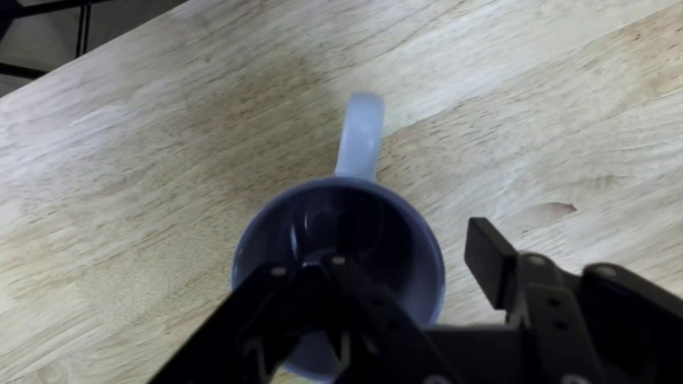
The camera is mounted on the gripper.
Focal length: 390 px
Not the pixel distance, the real one: how far is the spot at pixel 122,261 from the spot at pixel 13,184 in inches? Return JSON. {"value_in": 3.7}
Is the spot at pixel 475,337 less than 1.9 inches from the camera? Return JSON. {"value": false}
What distance separates the spot at pixel 13,184 from the camera in inches? Return JSON. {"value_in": 11.2}
closer one? the spot at pixel 580,44 / the spot at pixel 553,366
Return JSON. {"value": "spot at pixel 553,366"}
Distance, the spot at pixel 553,366 to the spot at pixel 580,44 in inches? Return JSON. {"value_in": 9.9}
What's the camera's distance to the spot at pixel 122,261 in inches? Return JSON. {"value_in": 11.4}
